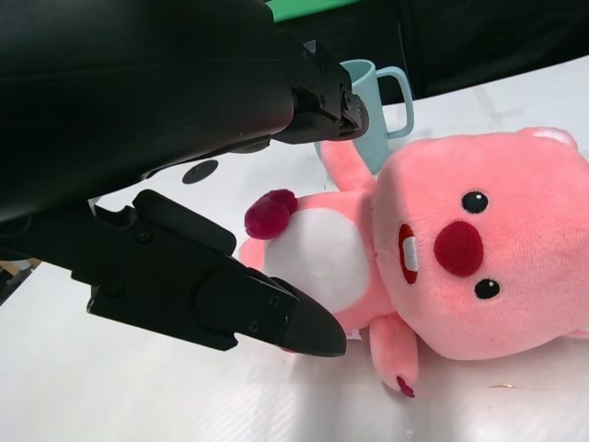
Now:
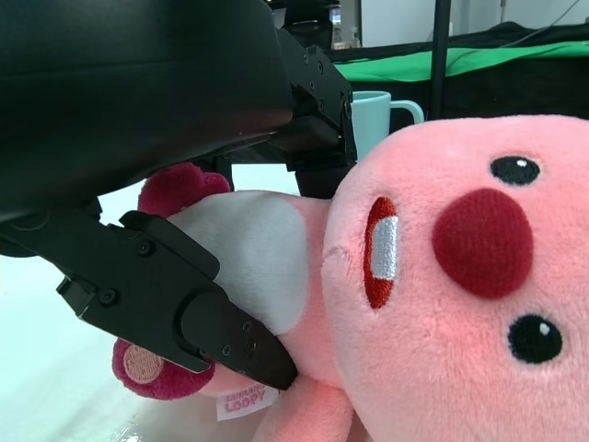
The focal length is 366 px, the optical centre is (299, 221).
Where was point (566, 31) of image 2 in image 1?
out of view
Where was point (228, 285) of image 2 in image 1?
[339, 288]
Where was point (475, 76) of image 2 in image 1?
out of view
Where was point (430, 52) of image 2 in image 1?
out of view
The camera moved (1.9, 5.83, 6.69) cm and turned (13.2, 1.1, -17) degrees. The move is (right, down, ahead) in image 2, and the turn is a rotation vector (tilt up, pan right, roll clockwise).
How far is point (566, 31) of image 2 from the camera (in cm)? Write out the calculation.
In image 1: out of view, so can't triangulate
Depth by eye ~ 82.7 cm
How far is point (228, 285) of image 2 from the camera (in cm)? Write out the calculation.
In image 1: (339, 288)
Lens distortion: small
Corrected for the turn = (339, 288) rotated by (-13.2, -1.1, 17) degrees = (299, 388)
Parallax in y = 388 - 285 = 103 px
Pixels from centre = 388 - 221 = 167 px
Depth = (focal length * move down - pixels from centre * move ahead) / parallax = (366 * 5.83 - 167 * 6.69) / 103 = (2133.78 - 1117.23) / 103 = 1016.55 / 103 = 9.9 cm
